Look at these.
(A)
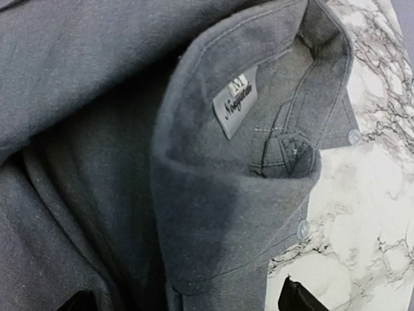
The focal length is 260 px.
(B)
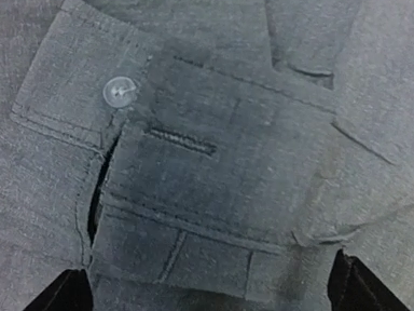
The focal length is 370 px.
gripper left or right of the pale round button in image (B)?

right

